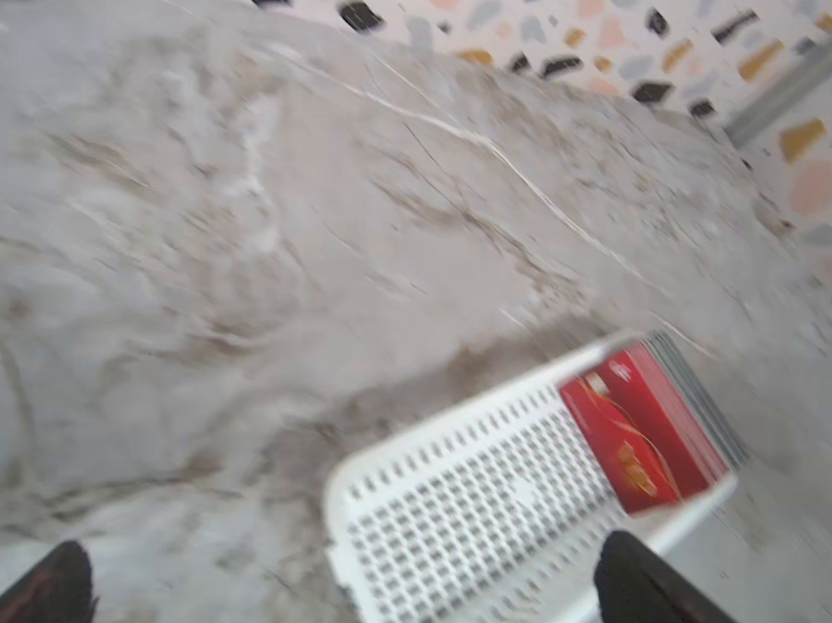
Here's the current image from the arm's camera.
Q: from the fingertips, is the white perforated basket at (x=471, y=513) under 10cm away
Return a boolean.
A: false
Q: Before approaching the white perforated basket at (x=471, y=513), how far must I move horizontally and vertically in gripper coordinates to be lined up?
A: 7.4cm right and 16.1cm down
